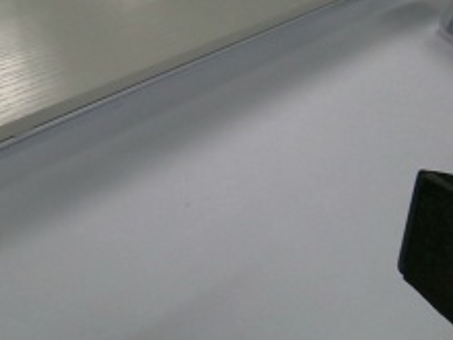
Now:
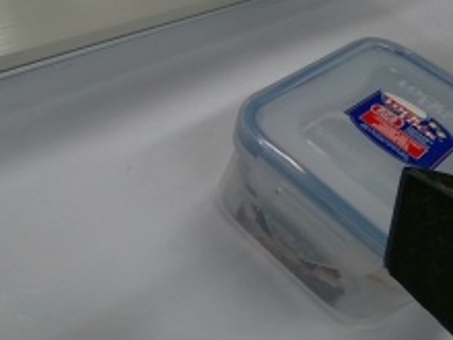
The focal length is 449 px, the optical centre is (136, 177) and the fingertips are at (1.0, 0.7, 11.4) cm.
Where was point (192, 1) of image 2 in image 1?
[234, 27]
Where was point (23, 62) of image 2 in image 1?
[79, 106]
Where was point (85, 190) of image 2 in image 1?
[146, 227]
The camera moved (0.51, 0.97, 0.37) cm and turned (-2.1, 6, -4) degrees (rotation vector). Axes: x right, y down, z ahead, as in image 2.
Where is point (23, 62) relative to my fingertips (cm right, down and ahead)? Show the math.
In image 1: (79, 106)
Lens distortion: small
With the camera's turn undone = (79, 106) rotated by (2.1, -6, 4) degrees = (36, 82)
Shift in y = 82 - 62 = 20 px
Pixels from centre = 82 - 177 = -95 px
Depth = (focal length · move down - pixels from centre · move ahead) / shift = (449 · 0.97 - (-95) · 0.37) / 20 = (435.53 - (-35.15)) / 20 = 470.68 / 20 = 23.5 cm
Right of the camera = (x - centre x) · depth / focal length = (23 - 136) · 23.5 / 449 = -5.9 cm
Down from the camera = (y - centre y) · depth / focal length = (62 - 177) · 23.5 / 449 = -6.0 cm
From the fingertips = (right, down, depth) - fingertips = (-5.9, -6.0, 23.5) - (1.0, 0.7, 11.4) = (-6.9, -6.7, 12.1) cm
Would closing now pinch that exact spot? no
